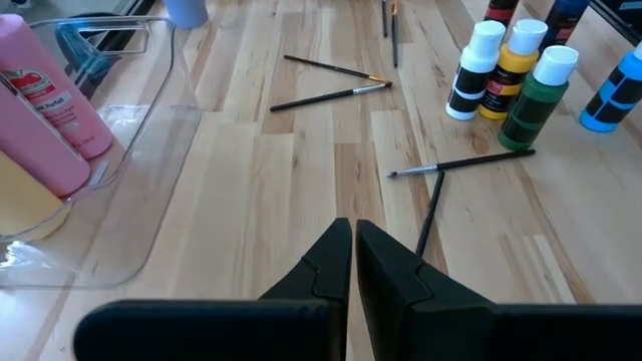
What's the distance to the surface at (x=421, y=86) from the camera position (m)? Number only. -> 0.40
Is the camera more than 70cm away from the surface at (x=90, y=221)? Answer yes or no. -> No
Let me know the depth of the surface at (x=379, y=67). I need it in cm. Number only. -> 43
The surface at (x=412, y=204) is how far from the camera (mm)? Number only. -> 299
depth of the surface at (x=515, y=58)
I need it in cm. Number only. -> 31
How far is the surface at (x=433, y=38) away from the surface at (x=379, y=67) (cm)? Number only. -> 11
